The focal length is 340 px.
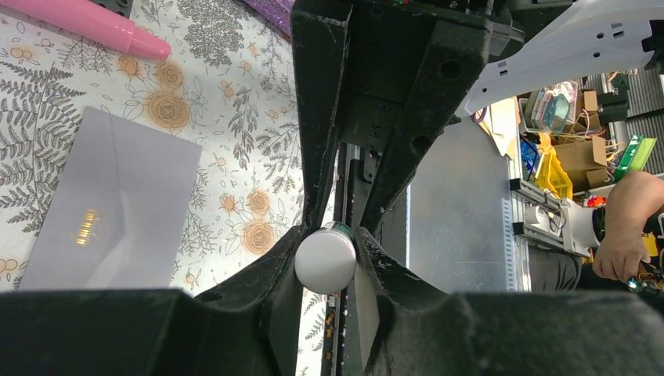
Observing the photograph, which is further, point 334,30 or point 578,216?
point 578,216

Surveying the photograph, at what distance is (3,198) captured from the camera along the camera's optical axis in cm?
26.9

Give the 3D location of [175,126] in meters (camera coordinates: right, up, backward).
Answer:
(-0.171, 0.071, -0.363)

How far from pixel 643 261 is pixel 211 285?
3.158 ft

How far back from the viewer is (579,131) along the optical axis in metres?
3.153

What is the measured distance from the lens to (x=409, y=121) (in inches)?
5.28

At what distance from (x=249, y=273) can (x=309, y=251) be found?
21mm

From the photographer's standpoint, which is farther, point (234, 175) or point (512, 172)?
point (512, 172)

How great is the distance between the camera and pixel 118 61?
33.8 centimetres

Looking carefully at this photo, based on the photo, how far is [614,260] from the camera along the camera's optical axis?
82.9 cm

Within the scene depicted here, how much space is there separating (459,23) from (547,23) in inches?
6.61

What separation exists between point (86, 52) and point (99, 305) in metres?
0.389

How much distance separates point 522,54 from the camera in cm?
37.6

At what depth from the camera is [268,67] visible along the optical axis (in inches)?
17.76

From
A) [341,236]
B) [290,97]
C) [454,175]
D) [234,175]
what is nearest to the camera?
[341,236]

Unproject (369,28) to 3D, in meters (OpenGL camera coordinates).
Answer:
(0.014, 0.061, -0.125)

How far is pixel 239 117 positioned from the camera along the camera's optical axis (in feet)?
1.355

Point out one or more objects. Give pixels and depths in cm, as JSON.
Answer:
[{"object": "pink marker", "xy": [102, 27], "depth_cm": 31.0}]
